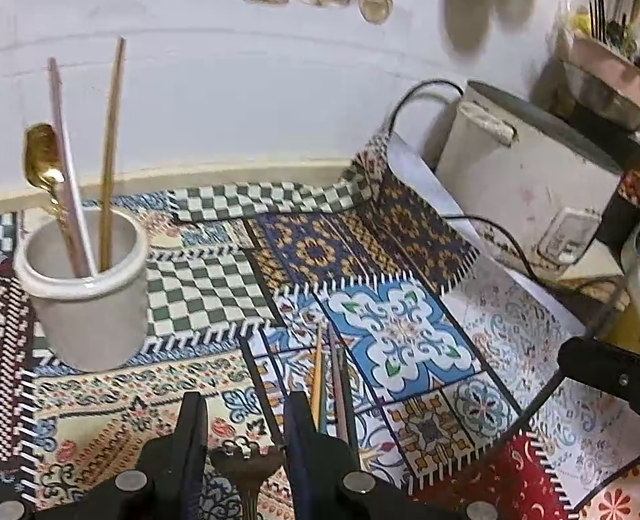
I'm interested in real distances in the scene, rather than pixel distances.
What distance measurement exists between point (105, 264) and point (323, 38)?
34.2 centimetres

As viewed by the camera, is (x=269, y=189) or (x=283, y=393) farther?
(x=269, y=189)

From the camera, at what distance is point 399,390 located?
317mm

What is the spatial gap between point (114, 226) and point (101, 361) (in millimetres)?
99

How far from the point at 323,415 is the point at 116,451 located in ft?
0.486

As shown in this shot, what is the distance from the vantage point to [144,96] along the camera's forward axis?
1.196ft

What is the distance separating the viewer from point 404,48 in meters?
0.472

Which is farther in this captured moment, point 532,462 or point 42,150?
point 532,462

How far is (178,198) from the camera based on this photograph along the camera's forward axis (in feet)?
1.417

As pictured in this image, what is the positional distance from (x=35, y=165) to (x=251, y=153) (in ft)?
0.908

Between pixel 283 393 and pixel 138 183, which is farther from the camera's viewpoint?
pixel 138 183

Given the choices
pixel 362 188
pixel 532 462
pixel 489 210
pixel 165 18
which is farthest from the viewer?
pixel 362 188

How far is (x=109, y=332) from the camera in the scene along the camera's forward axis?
0.789 feet

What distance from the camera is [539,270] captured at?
18.66 inches

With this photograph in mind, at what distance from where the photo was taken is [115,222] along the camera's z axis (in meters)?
0.263

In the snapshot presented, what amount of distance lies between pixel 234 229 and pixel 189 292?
0.113 m

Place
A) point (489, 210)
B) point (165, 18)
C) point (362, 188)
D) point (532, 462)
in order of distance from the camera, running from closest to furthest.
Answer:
point (532, 462)
point (165, 18)
point (489, 210)
point (362, 188)

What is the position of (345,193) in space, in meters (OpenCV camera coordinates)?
(0.033, -0.086, 0.518)

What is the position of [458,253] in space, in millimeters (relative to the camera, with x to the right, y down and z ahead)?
(142, -9, 400)

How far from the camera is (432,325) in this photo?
1.290 ft

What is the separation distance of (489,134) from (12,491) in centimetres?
55.4

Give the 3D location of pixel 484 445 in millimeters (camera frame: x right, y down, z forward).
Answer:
(143, 147, 293)

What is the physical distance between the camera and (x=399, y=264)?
0.460 meters
